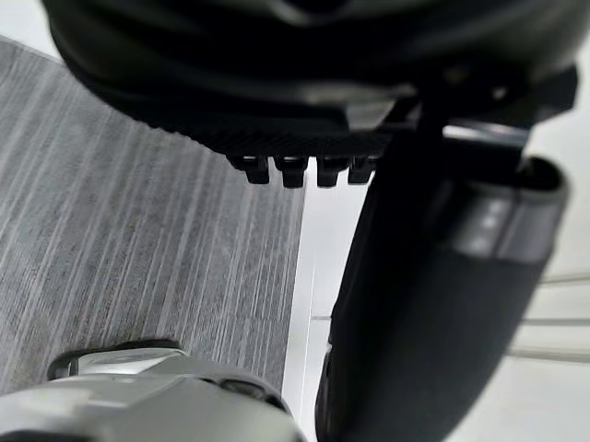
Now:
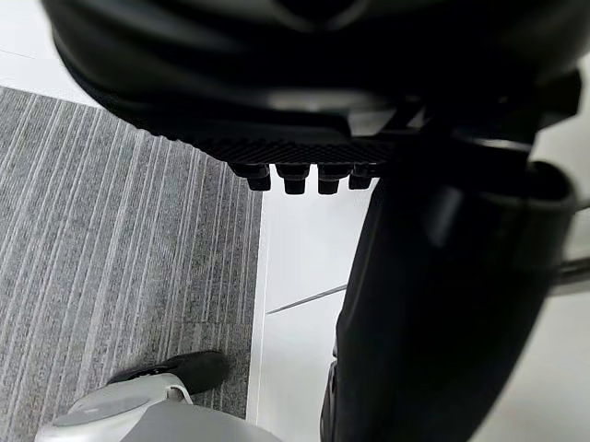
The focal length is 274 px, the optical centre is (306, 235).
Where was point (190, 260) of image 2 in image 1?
[244, 262]
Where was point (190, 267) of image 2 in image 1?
[243, 268]
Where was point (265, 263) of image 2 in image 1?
[311, 273]
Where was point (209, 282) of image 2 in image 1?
[258, 282]
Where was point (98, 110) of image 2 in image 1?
hidden
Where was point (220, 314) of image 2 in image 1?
[265, 311]
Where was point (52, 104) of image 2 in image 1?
hidden
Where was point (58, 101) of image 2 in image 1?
hidden
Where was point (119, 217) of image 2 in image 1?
[189, 216]
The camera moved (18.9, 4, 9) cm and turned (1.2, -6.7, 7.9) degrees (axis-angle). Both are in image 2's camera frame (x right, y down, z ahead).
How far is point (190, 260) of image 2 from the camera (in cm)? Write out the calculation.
Match in image 1: (244, 262)
Lens distortion: small
Without the rotation = (244, 262) rotated by (-1.2, 6.7, -7.9) degrees = (281, 273)
Shift in x = 281 - 190 = 91 px
Pixels from centre = 281 - 306 = -25 px
Depth = (focal length · move right - pixels from centre · move ahead) / shift = (274 · 18.9 - (-25) · 9) / 91 = (5178.6 - (-225)) / 91 = 5403.6 / 91 = 59.4 cm
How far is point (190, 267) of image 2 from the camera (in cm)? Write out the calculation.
Match in image 1: (243, 268)
Lens distortion: small
Without the rotation = (243, 268) rotated by (-1.2, 6.7, -7.9) degrees = (281, 279)
Shift in x = 281 - 190 = 91 px
Pixels from centre = 281 - 306 = -25 px
Depth = (focal length · move right - pixels from centre · move ahead) / shift = (274 · 18.9 - (-25) · 9) / 91 = (5178.6 - (-225)) / 91 = 5403.6 / 91 = 59.4 cm
